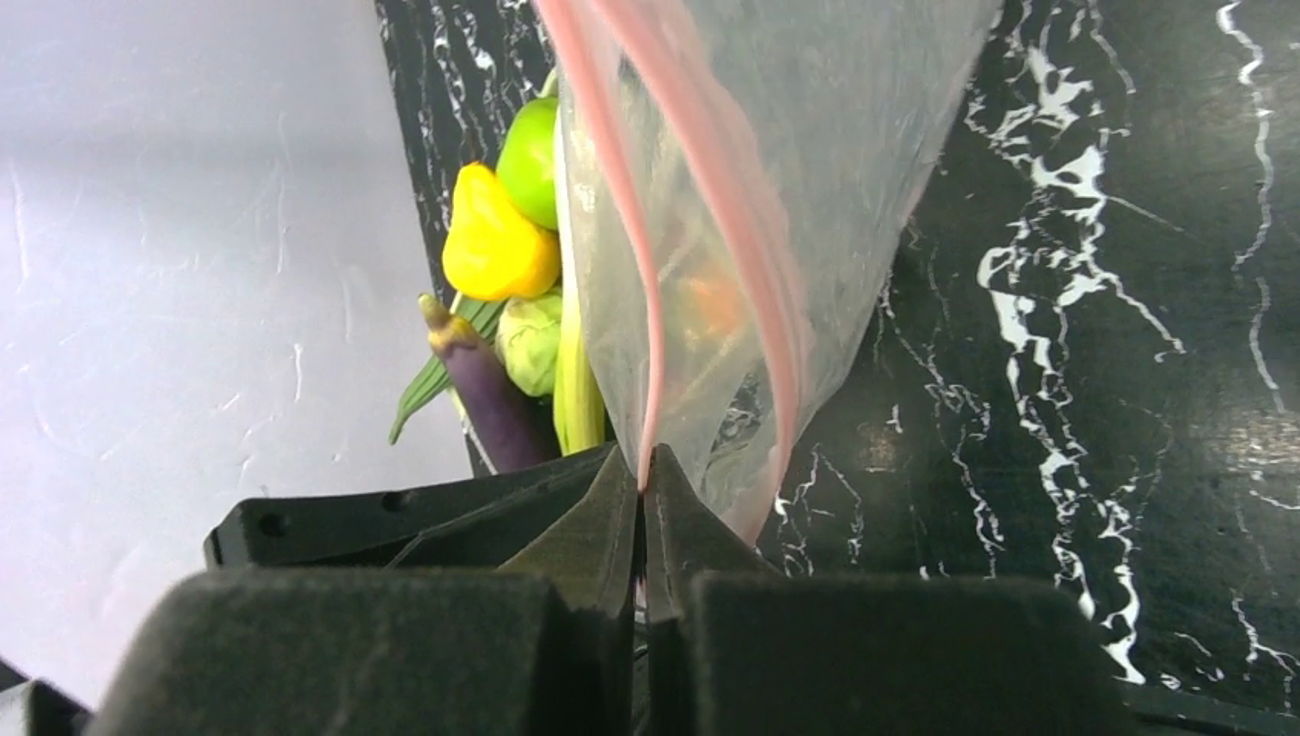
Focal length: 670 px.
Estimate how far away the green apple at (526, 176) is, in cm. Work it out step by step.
Actual span ≈ 6.3 cm
Edge pixels: (526, 105), (526, 216)
Apparent span = 216 - 105 = 111 px
Distance from the camera = focal length · actual span / apparent span = 670 · 6.3 / 111 = 38.0 cm
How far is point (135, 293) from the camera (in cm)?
58.0
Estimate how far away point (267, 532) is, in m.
0.172
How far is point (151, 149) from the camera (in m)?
0.594
